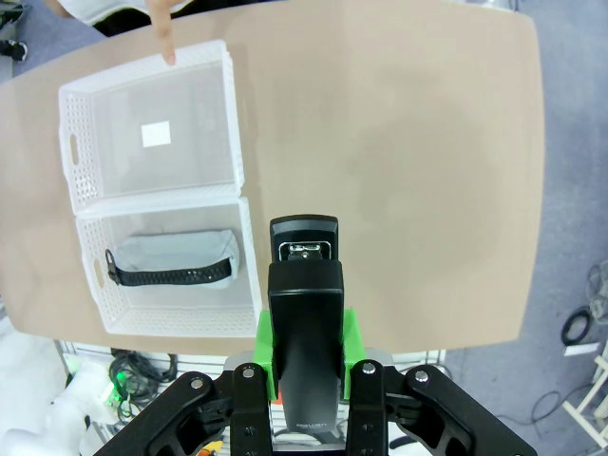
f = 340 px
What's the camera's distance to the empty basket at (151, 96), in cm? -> 47.4 centimeters.
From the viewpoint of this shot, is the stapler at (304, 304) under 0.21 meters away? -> Yes.
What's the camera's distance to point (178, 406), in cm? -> 8.6 centimeters.
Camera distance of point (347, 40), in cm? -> 44.2 centimeters.
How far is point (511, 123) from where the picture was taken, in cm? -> 45.9 centimeters.
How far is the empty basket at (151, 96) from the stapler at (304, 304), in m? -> 0.498 meters.
